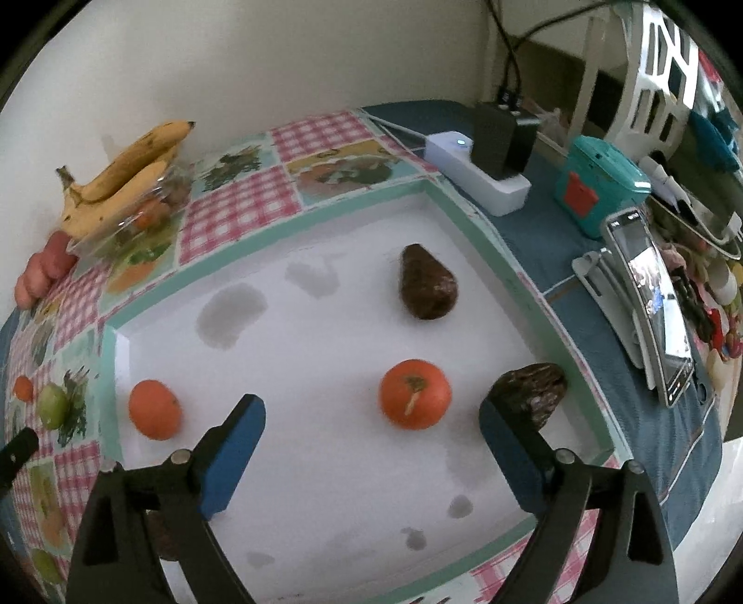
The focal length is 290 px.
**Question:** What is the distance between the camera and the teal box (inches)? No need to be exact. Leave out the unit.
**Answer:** 8

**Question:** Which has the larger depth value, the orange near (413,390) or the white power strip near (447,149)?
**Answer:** white power strip

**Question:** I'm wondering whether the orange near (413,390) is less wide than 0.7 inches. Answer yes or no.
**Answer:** no

